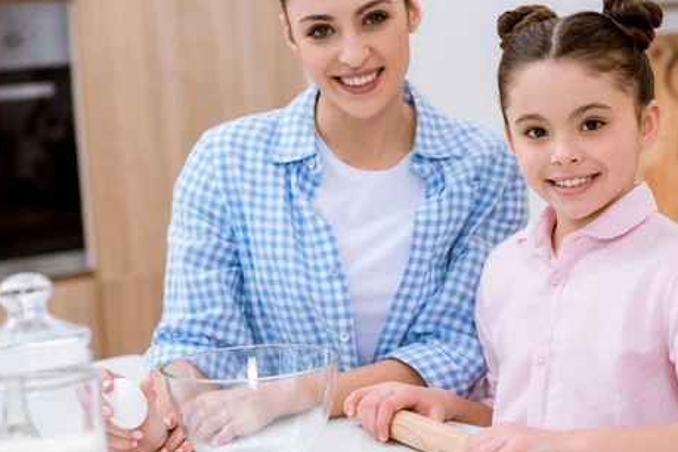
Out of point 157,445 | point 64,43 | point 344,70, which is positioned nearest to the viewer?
point 157,445

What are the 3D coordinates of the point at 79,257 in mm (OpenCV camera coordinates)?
(-686, 84, 3475)

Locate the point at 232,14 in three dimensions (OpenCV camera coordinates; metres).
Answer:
(-0.29, -0.57, 3.52)

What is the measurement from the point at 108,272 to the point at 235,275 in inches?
65.5

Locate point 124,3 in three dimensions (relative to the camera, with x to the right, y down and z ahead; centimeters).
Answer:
(-55, -57, 336)

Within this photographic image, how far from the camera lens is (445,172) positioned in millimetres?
1854

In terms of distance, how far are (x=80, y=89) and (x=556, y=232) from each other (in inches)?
80.7

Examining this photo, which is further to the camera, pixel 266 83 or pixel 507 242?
pixel 266 83

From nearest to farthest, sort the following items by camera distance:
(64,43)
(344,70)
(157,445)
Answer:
(157,445) < (344,70) < (64,43)

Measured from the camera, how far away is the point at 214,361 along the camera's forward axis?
4.91ft

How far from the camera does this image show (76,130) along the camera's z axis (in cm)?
344

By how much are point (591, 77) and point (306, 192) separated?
534 mm

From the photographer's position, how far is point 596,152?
4.75ft

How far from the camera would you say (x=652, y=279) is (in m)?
1.44

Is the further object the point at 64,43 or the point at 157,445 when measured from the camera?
the point at 64,43

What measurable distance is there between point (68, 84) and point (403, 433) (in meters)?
2.21

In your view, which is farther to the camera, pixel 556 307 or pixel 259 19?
pixel 259 19

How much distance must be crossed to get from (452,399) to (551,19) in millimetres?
475

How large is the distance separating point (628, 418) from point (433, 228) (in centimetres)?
46

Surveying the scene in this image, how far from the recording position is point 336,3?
175 cm

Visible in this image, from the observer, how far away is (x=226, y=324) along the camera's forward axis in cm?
179

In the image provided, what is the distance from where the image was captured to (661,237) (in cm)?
147

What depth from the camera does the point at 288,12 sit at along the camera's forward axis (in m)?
1.82
